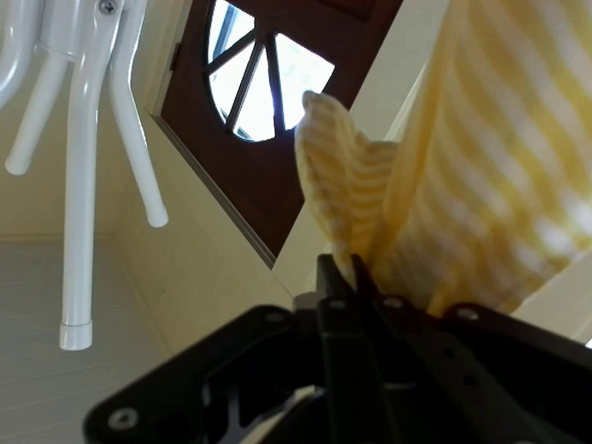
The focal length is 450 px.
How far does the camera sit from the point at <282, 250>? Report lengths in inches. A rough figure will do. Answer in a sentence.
Relative to the camera, the point at <282, 250> sits at a depth of 44 in.

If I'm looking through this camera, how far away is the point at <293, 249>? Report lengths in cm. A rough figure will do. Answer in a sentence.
The range from the camera to the point at <293, 249> is 108 cm.

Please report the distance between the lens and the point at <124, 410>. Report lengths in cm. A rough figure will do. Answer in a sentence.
The depth of the point at <124, 410> is 8 cm.

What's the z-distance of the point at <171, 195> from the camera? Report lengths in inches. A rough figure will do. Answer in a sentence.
Along the camera's viewing axis, the point at <171, 195> is 59 in out.

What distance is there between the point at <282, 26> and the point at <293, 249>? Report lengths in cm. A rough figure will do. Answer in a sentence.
The segment joining the point at <282, 26> and the point at <293, 249> has a length of 57 cm.

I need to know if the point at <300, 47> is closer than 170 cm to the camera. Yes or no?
yes

